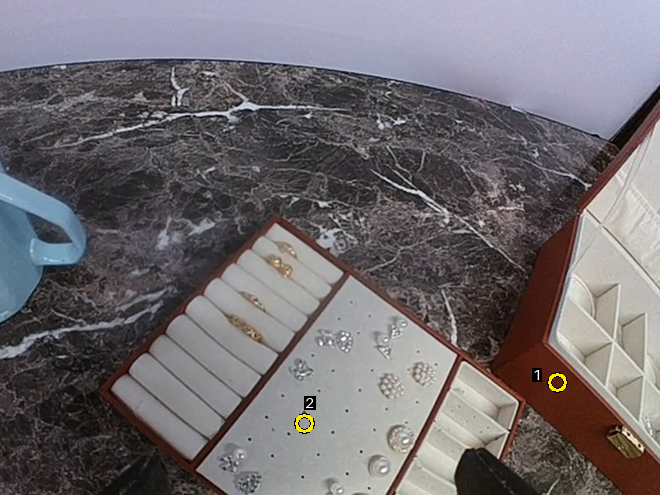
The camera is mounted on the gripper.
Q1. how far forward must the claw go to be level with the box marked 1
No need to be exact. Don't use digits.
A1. eleven centimetres

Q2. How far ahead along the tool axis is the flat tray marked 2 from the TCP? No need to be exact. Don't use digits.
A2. eight centimetres

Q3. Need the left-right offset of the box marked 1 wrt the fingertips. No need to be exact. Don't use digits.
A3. right by seventeen centimetres

